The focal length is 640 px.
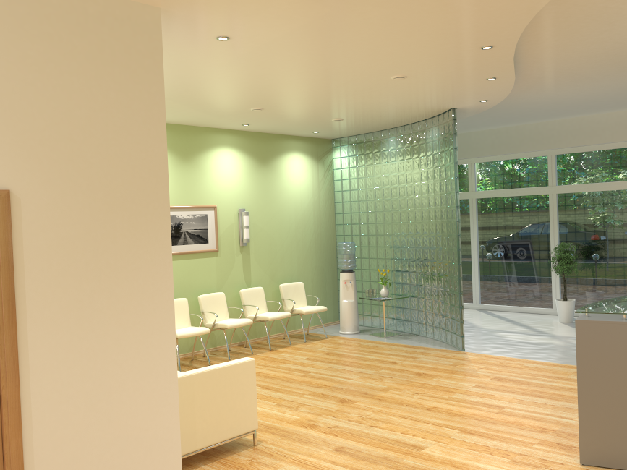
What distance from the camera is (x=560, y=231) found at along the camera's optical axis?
11427 mm

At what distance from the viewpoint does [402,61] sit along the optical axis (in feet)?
19.7

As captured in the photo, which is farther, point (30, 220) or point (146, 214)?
point (146, 214)

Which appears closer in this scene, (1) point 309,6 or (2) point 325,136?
(1) point 309,6

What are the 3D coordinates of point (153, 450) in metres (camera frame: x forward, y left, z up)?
(4.24, 1.05, -1.41)

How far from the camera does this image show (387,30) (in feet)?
16.4

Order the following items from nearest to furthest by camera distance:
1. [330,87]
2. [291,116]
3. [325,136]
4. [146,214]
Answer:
1. [146,214]
2. [330,87]
3. [291,116]
4. [325,136]

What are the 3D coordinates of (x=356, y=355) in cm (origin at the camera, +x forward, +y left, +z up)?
(887, -59, -167)

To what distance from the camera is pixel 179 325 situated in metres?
8.91

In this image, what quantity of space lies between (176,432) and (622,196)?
9005mm

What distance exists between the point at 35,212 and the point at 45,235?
142 mm

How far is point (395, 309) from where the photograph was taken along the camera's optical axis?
10598 millimetres

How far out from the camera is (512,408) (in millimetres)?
6134

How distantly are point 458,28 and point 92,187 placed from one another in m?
3.02

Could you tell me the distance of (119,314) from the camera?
4.09 meters

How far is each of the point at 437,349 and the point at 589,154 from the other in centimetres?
473

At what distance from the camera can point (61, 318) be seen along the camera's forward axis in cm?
382

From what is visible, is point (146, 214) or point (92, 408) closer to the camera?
point (92, 408)

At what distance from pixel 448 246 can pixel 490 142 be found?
3873mm

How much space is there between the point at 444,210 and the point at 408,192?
1084 millimetres

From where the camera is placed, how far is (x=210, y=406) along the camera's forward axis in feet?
16.7

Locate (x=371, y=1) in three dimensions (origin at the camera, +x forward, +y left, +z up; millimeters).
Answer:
(4324, -392, 1582)

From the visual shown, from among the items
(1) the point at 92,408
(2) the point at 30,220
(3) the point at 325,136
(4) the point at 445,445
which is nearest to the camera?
(2) the point at 30,220
